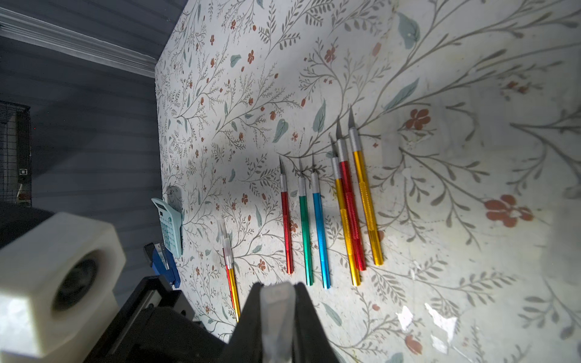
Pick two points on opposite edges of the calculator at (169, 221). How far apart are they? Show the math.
Actual span ≈ 14.1 cm
Edges: (164, 201), (180, 257)
Apparent span = √((180 − 164)² + (257 − 201)²) = 58 px
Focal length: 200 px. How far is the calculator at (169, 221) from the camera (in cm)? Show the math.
Depth = focal length × actual span ÷ apparent span = 200 × 14.1 ÷ 58 = 48.6 cm
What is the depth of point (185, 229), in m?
0.51
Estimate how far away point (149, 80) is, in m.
0.71
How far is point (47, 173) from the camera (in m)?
0.53
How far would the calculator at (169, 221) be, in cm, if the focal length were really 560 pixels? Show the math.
Depth = focal length × actual span ÷ apparent span = 560 × 14.1 ÷ 58 = 136.1 cm
